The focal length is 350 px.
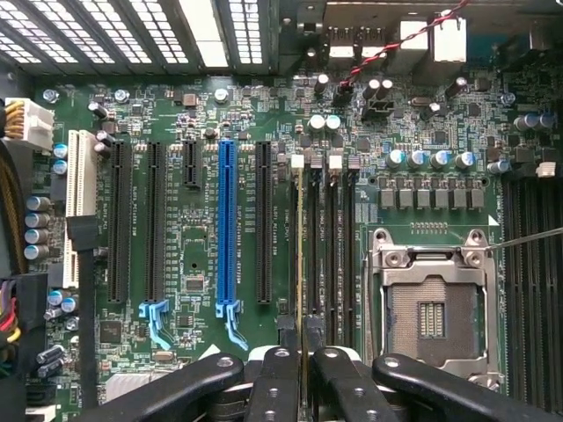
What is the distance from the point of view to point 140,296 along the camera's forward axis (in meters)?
0.197

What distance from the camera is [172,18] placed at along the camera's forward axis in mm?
152

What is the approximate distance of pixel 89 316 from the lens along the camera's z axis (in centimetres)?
18.7

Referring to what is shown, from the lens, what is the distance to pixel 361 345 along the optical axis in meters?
0.195

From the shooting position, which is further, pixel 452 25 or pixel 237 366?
pixel 452 25

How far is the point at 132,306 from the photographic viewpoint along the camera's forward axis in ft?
0.646

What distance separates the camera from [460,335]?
19.4 cm

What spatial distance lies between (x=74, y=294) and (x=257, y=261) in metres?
0.106

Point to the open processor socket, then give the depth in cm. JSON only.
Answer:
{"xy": [430, 308], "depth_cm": 19.6}

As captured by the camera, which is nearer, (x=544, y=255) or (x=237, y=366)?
(x=237, y=366)

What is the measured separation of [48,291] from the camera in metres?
0.194

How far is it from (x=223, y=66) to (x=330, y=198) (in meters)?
0.097

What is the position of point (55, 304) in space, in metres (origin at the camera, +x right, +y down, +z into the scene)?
(-0.124, 0.049, 0.189)

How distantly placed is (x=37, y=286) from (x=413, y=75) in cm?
24.4

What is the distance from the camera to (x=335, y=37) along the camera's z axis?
0.626ft

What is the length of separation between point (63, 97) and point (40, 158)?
3.9cm

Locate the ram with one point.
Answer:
(299,264)

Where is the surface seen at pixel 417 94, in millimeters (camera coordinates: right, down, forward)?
(82, -72, 206)

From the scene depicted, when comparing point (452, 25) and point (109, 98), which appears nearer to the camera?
point (452, 25)
